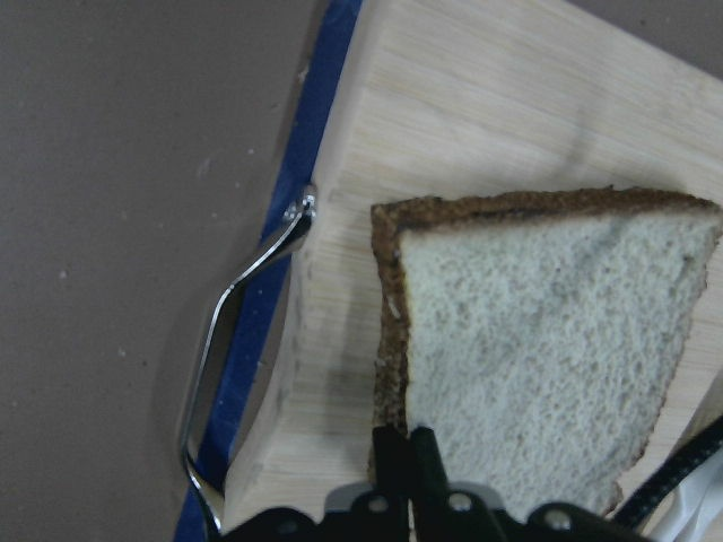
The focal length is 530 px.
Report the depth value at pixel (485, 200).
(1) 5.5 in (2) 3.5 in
1
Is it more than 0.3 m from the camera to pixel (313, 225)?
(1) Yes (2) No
2
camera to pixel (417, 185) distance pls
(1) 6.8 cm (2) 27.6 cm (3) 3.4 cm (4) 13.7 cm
4
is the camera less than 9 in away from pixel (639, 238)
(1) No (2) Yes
2
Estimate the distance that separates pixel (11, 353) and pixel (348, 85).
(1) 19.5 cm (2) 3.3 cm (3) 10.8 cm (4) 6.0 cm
3
